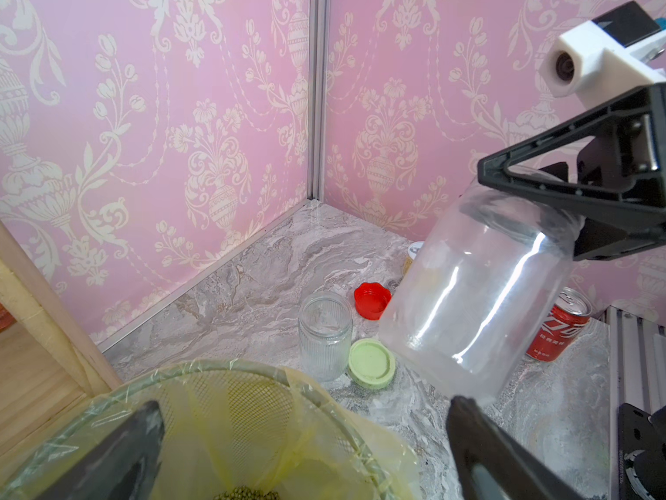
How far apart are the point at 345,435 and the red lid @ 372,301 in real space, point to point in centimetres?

41.4 cm

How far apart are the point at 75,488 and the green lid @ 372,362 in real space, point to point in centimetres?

48.2 cm

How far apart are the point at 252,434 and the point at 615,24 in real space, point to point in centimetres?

38.1 cm

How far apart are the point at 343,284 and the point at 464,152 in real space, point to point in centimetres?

36.8 cm

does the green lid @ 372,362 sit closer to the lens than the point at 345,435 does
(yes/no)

no

